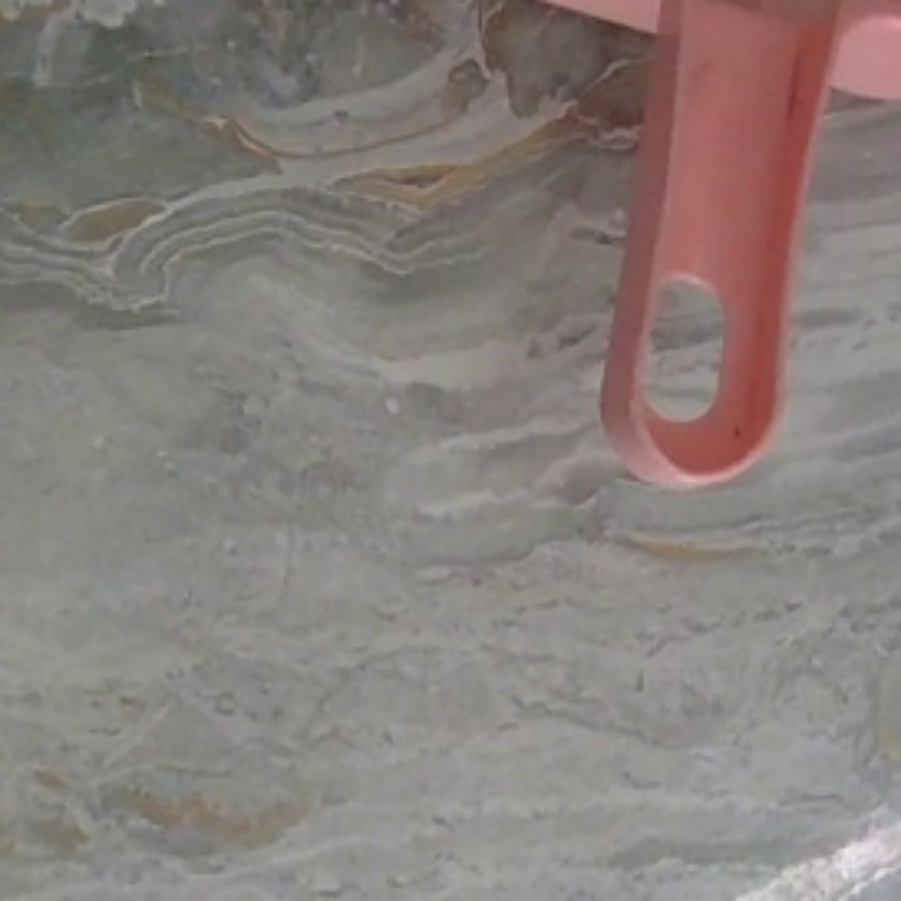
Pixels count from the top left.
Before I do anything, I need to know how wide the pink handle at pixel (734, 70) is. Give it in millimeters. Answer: 25
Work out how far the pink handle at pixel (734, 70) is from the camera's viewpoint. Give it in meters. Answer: 0.205
